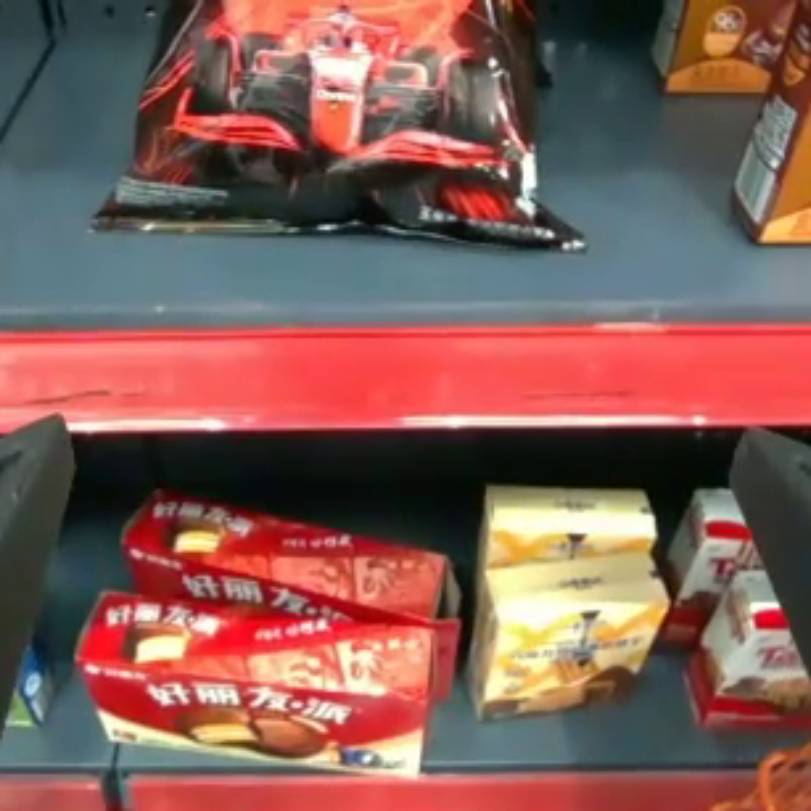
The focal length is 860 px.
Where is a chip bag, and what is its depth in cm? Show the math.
Location: (336, 109)
Edges: (138, 106), (534, 124)
Apparent size = √((534 − 138)² + (124 − 106)²) = 396 px
True size ≈ 16.9 cm
Depth = focal length × true size / apparent size = 860 × 16.9 / 396 = 36.7 cm
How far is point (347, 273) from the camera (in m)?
0.374
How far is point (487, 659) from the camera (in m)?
0.677
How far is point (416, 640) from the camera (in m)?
0.615
